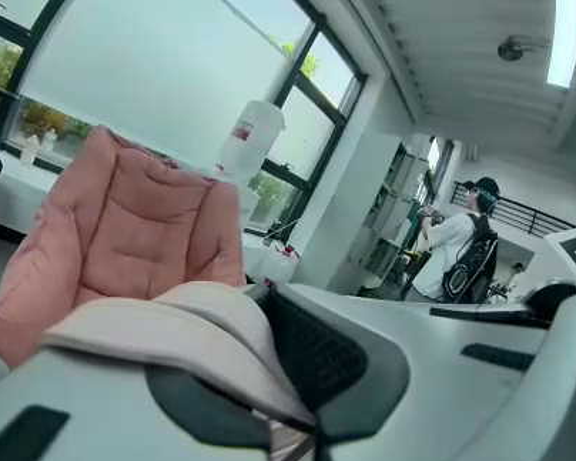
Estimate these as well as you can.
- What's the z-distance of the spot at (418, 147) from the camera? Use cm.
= 345.9
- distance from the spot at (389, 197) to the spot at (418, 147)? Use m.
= 2.117
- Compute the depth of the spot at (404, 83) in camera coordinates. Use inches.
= 87.1
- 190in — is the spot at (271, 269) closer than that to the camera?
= yes
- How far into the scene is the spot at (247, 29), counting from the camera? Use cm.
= 128.4
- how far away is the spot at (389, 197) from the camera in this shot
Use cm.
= 220.7
